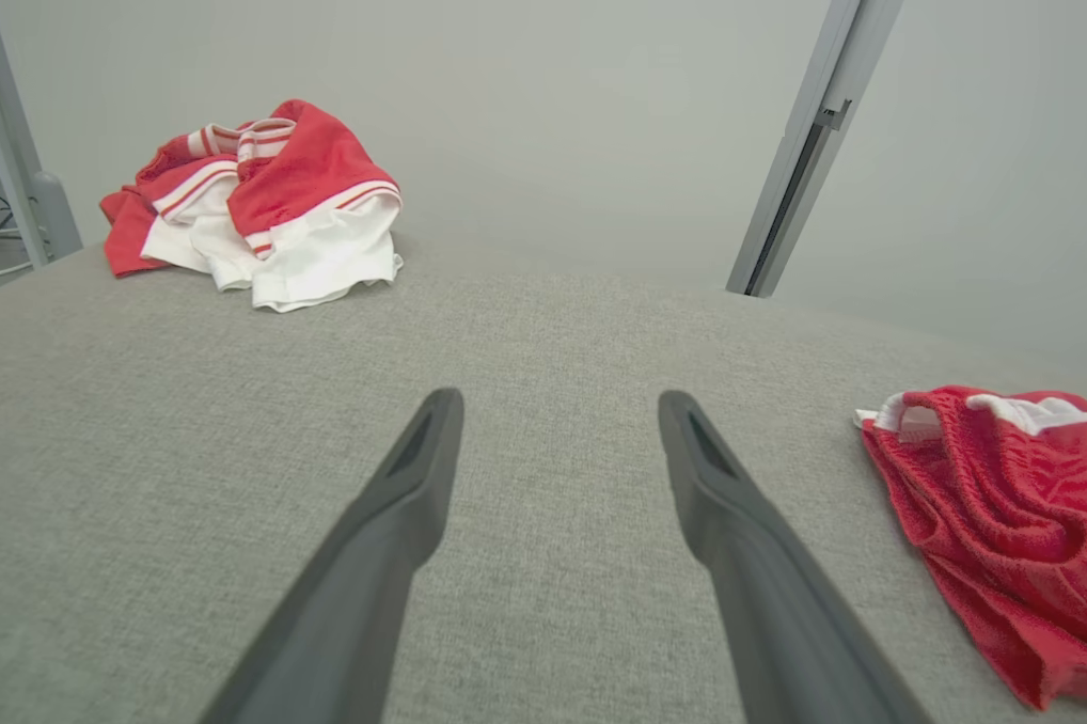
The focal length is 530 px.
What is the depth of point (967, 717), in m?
0.17
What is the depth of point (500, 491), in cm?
21.2
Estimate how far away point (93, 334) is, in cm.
26.1
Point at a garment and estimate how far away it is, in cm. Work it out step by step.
Position in the image: (260, 204)
Edge pixels: (108, 260), (389, 177)
Size in the image = √((389 - 108)² + (260 - 177)²) = 293 px
Physical size ≈ 18.3 cm
Depth = focal length × physical size / size in the image = 530 × 18.3 / 293 = 33.1 cm
